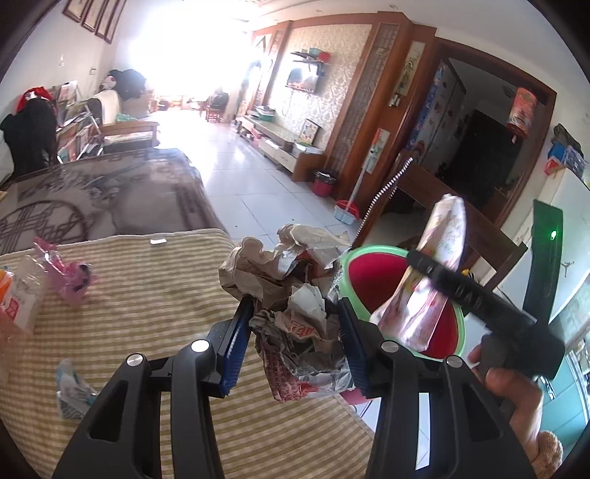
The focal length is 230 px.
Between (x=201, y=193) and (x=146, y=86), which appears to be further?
(x=146, y=86)

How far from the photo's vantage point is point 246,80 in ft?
12.391

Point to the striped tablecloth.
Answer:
[155, 294]

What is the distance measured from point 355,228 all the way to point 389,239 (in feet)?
1.251

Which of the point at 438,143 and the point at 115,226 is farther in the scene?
the point at 438,143

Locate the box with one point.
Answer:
(438,258)

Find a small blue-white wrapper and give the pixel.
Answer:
[74, 390]

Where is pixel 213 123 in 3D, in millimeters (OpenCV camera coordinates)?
(-1642, -2534, 3898)

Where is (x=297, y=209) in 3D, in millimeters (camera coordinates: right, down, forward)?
(22, -368, 2106)

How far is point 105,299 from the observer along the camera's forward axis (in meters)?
0.201

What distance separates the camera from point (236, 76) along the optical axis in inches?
144.76

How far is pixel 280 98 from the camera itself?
121.88 inches

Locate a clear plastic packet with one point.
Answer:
[22,294]

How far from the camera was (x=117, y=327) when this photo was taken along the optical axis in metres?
0.186

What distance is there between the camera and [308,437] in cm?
16.4

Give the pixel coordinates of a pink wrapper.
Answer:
[66,276]

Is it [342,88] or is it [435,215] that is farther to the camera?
[342,88]

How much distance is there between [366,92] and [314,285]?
254.3 centimetres

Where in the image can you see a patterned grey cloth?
(92,195)

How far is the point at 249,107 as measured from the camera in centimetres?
373.5

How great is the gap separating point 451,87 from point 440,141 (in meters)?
0.809

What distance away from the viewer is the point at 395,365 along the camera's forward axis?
0.064 m

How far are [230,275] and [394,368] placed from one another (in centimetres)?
8.3
